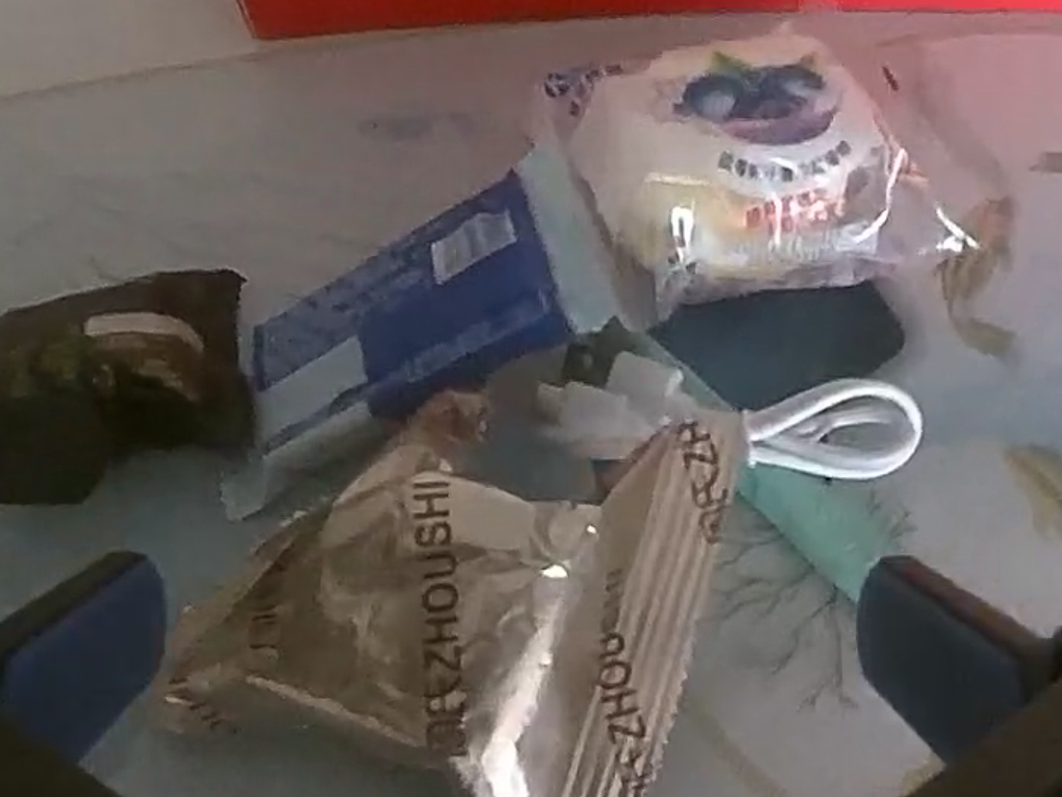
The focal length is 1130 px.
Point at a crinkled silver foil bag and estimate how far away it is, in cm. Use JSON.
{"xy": [444, 618], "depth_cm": 17.3}
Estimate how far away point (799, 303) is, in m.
0.256
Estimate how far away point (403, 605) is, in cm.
17.6
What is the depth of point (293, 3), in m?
0.338
